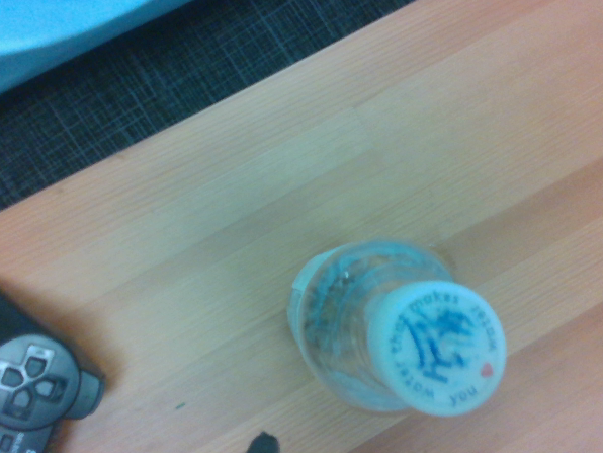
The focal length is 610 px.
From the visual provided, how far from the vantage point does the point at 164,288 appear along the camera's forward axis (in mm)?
357

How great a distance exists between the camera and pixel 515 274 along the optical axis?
1.230ft

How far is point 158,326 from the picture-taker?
1.164ft

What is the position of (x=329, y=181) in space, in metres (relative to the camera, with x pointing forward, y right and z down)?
(0.372, 0.017, -0.027)

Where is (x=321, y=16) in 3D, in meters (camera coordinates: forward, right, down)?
(0.912, 0.029, -0.311)

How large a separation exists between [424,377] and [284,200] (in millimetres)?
218

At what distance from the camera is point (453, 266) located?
372 mm

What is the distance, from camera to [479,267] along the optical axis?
0.37 meters

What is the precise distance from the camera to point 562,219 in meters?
0.38

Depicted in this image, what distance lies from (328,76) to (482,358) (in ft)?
0.82

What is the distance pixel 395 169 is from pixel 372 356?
22.2 centimetres

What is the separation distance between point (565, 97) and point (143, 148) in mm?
264

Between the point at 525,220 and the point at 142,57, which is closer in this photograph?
the point at 525,220

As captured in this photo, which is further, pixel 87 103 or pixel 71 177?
pixel 87 103

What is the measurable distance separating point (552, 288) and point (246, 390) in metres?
0.19

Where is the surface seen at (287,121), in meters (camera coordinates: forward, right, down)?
(0.373, -0.008, -0.064)

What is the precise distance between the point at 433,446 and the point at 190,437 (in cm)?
14.0

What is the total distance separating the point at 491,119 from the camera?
385 mm

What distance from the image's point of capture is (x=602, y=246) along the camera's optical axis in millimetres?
382

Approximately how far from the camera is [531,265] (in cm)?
37.6
